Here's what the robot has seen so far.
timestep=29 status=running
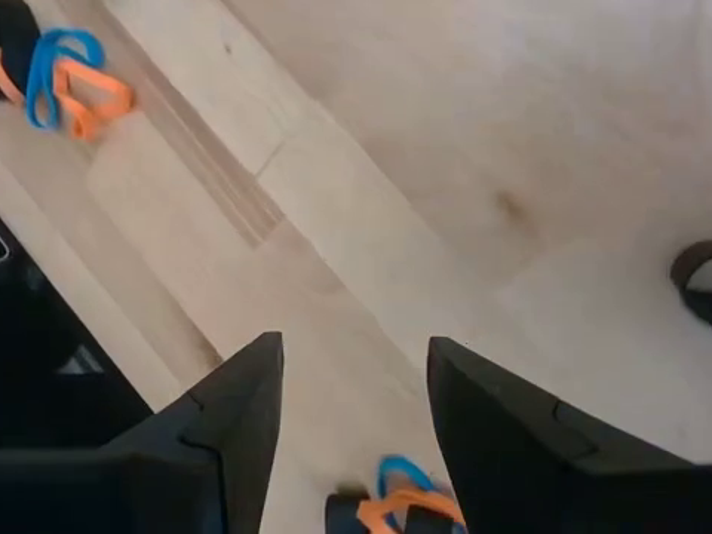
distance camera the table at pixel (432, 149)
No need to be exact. About 17 cm.
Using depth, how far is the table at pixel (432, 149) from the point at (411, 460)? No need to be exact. About 14 cm.
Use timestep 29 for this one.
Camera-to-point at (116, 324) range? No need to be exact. About 29 cm.
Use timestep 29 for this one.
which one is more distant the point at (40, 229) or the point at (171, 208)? The point at (40, 229).
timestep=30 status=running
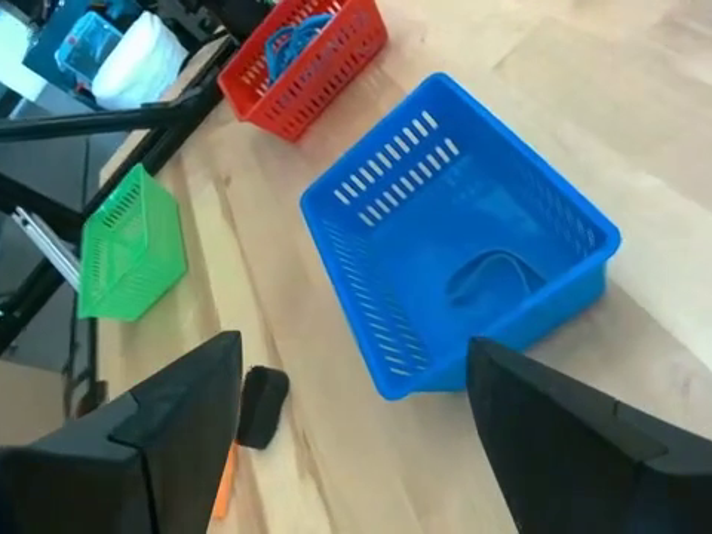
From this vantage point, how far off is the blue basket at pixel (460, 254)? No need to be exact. About 28 cm.
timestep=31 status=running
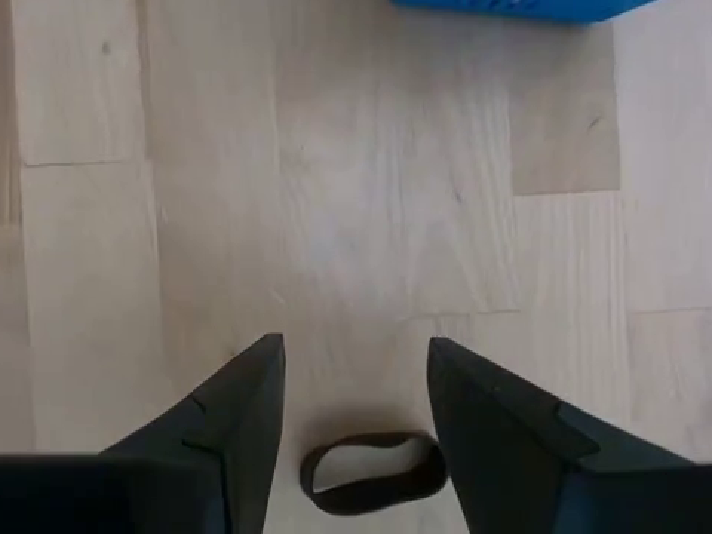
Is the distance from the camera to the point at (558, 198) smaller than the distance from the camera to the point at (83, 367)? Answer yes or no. No.
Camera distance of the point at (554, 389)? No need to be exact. About 20 cm.
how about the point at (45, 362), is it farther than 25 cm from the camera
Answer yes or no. No.
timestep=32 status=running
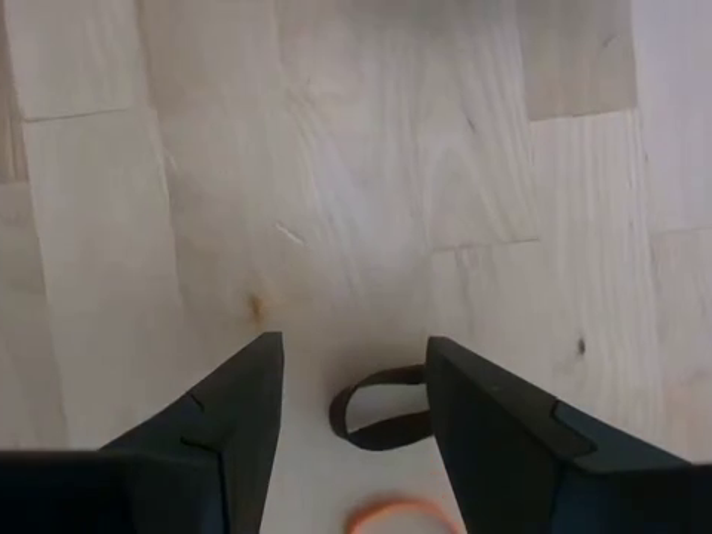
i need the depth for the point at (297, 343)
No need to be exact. About 18 cm.
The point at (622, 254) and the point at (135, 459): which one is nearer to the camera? The point at (135, 459).
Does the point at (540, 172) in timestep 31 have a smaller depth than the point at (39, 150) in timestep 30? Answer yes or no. Yes.
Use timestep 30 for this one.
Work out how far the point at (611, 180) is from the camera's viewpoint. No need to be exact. About 25 cm.
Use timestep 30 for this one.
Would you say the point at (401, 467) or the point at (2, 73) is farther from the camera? The point at (2, 73).
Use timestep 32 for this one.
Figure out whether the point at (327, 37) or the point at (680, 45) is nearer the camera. The point at (327, 37).
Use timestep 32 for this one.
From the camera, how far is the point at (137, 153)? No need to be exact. About 17 cm.
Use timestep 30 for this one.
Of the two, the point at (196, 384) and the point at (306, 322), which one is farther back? The point at (306, 322).
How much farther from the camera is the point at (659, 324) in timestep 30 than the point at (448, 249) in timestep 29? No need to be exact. 3 cm.
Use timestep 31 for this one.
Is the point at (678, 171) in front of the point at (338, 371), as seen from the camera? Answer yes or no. No.
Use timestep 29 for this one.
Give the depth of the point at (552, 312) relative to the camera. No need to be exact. About 17 cm.
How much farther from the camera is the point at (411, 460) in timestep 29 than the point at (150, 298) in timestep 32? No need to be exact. 6 cm.
